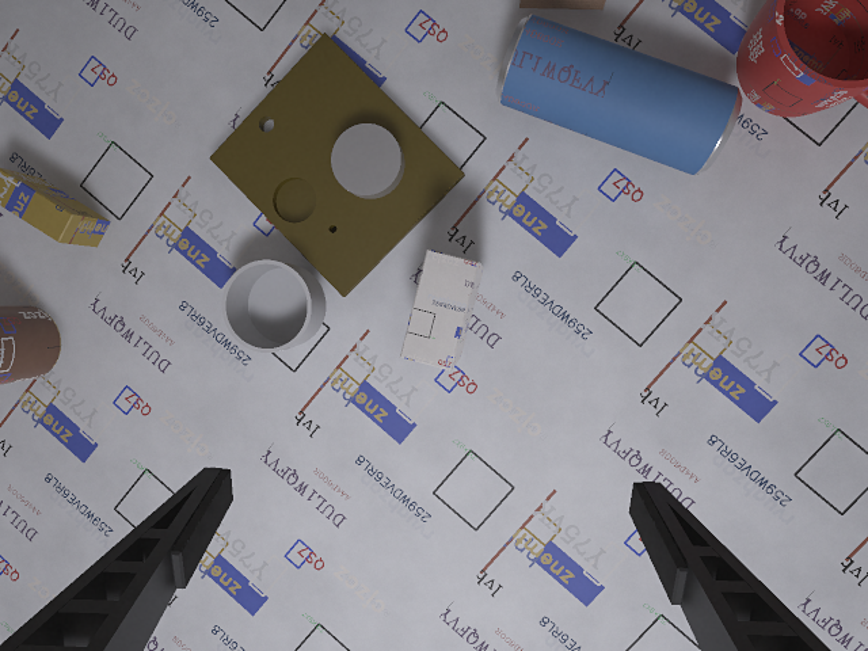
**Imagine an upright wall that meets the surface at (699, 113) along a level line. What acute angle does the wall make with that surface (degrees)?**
85°

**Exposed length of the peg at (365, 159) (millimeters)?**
15 mm

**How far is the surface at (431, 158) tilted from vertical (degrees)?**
90°

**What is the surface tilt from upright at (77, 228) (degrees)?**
0°

